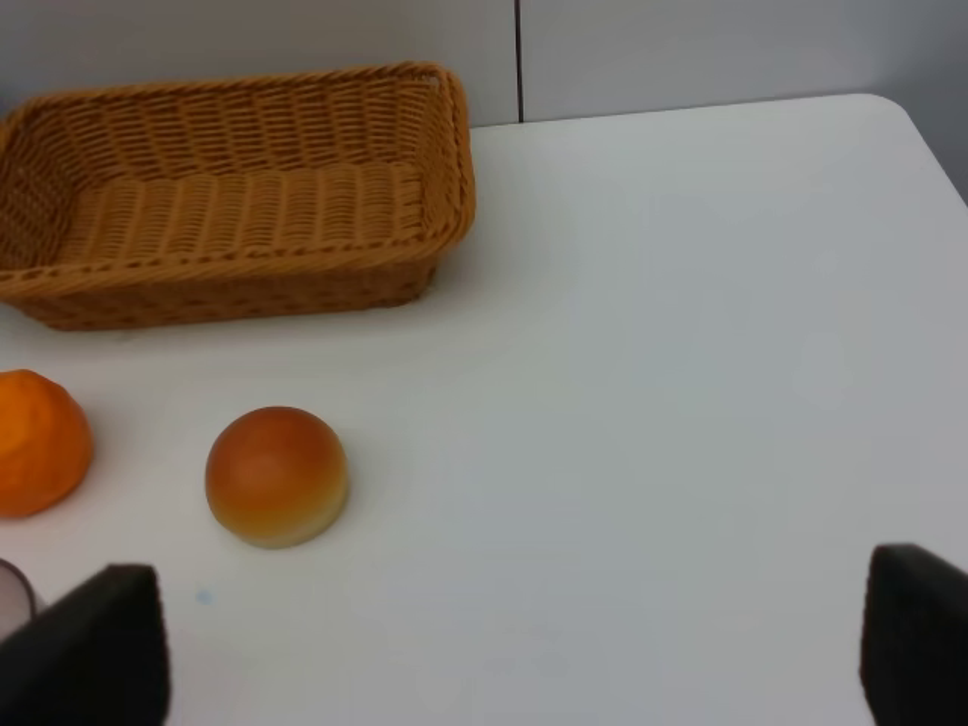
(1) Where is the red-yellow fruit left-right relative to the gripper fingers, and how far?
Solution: 95 millimetres to the left.
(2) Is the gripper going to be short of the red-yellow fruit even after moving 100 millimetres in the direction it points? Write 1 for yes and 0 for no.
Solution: 1
